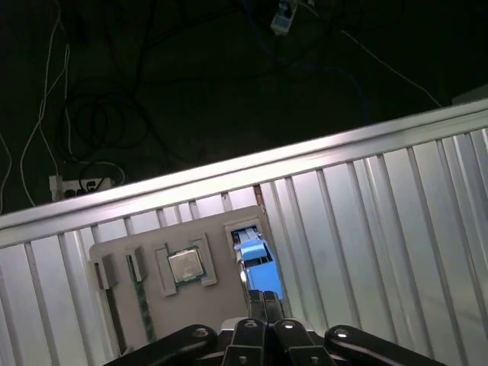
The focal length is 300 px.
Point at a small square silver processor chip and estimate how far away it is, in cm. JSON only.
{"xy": [184, 265], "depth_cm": 33.9}
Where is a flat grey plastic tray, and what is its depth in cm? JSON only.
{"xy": [207, 306], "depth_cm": 34.9}
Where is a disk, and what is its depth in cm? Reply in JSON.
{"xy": [258, 255], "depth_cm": 20.2}
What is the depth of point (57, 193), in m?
1.13
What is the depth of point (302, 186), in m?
0.37
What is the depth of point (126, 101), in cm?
118.8
